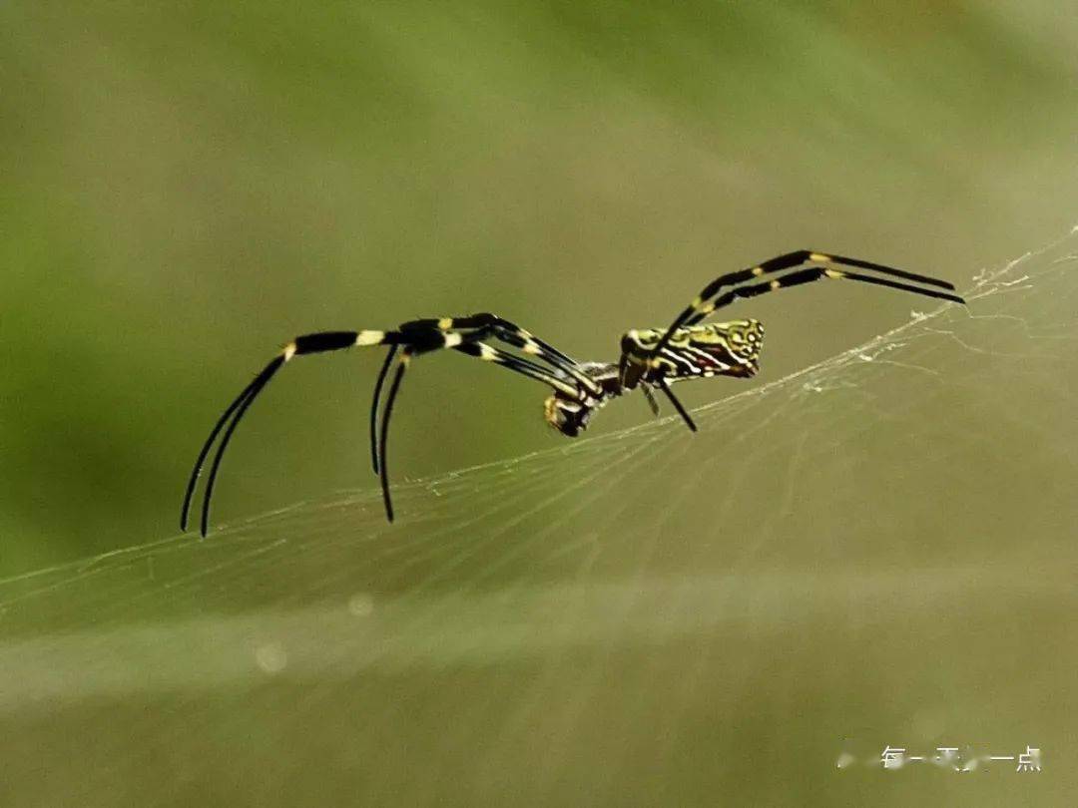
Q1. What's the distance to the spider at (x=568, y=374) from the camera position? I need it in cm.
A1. It's 13.3 centimetres away.

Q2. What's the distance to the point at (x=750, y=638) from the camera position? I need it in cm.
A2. It's 16.8 centimetres away.

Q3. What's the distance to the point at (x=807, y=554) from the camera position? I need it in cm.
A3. It's 17.0 centimetres away.

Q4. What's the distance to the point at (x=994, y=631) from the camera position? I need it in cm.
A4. It's 16.6 centimetres away.

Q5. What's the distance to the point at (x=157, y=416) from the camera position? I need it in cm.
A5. It's 16.5 centimetres away.

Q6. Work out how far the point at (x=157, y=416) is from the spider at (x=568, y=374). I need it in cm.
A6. That's roughly 5.7 centimetres.

